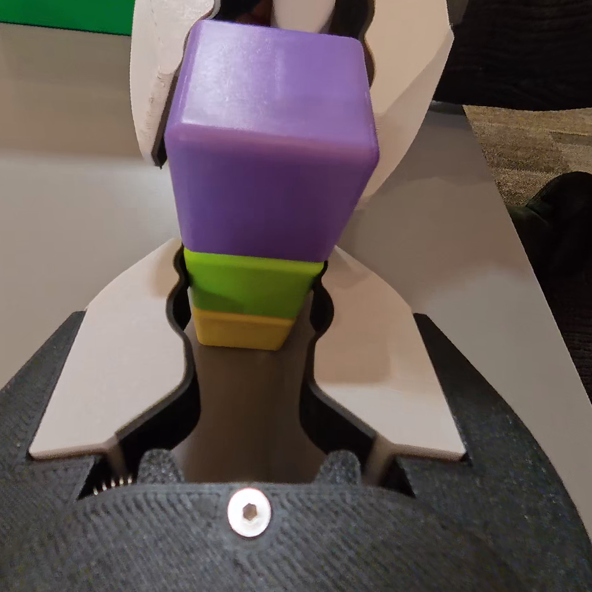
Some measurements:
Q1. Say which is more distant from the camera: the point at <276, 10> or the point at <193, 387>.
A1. the point at <276, 10>

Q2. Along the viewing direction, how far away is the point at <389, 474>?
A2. ~2.7 in

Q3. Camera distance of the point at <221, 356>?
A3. ~6.7 in

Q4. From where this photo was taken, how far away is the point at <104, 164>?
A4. ~8.0 in

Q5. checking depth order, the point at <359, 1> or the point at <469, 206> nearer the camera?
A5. the point at <359, 1>

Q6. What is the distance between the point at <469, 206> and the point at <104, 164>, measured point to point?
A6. ~9.5 in

